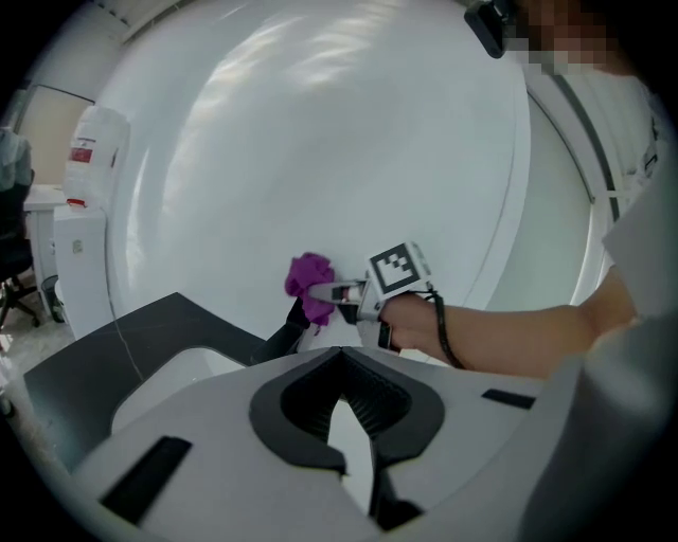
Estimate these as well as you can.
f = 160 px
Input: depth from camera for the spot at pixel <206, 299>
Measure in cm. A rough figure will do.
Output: 39 centimeters
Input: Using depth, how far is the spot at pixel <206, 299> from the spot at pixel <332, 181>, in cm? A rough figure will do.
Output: 48 centimeters
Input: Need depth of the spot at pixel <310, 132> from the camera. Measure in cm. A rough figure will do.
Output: 30 centimeters
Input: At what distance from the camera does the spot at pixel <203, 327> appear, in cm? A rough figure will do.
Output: 35 centimeters
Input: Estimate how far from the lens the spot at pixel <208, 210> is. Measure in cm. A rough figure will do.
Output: 34 centimeters
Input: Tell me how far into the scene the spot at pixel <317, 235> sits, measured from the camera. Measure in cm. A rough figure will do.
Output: 35 centimeters
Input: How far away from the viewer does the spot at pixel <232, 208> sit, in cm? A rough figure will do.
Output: 34 centimeters
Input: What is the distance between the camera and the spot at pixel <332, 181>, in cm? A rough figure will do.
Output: 33 centimeters
